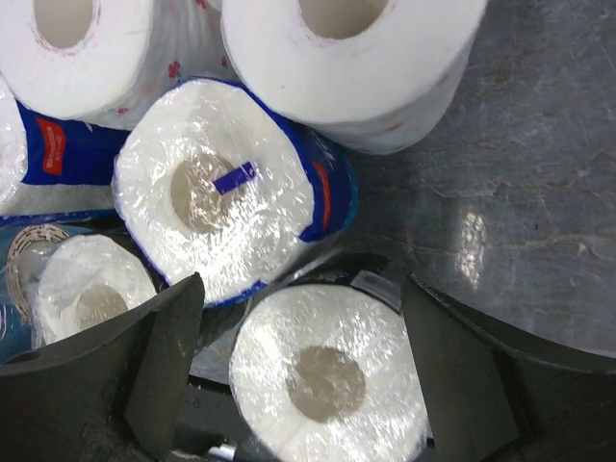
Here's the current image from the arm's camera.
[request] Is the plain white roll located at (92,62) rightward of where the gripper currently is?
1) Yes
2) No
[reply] 2
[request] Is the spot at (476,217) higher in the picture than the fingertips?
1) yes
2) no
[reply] 1
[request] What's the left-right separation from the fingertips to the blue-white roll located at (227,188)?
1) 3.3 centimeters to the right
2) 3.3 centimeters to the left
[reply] 2
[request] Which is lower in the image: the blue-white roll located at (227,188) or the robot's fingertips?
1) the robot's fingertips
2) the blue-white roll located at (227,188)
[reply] 1
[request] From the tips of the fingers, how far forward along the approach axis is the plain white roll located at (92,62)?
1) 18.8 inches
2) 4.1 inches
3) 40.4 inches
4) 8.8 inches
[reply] 2
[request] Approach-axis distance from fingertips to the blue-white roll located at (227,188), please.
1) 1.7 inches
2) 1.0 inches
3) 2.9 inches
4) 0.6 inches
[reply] 1
